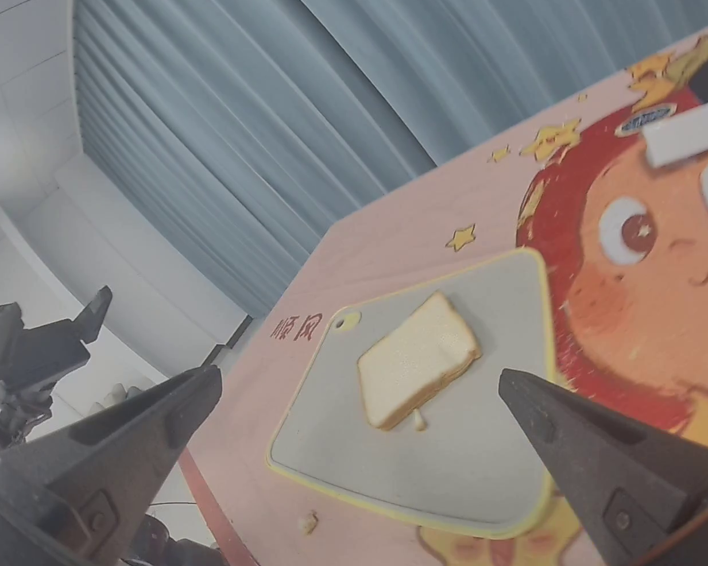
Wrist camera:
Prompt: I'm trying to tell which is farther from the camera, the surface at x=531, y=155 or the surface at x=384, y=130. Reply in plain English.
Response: the surface at x=384, y=130

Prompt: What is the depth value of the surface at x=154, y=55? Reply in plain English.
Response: That's 108.4 centimeters.

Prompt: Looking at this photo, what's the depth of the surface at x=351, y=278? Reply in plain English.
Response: Estimated at 43.4 centimeters.

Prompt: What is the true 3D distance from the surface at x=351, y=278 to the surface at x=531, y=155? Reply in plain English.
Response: It comes to 29.0 centimeters.

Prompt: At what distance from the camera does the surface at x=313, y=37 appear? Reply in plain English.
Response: Around 76.1 centimeters.

